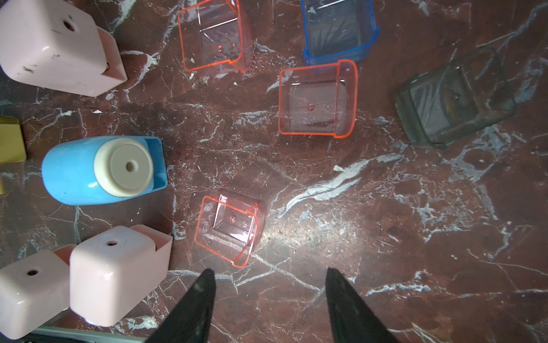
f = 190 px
estimated depth of the blue tray at (338, 29): 6.8 inches
z offset the point at (154, 128) from the dark grey tray at (453, 98): 2.8 inches
camera range to the point at (78, 26): 7.0 inches
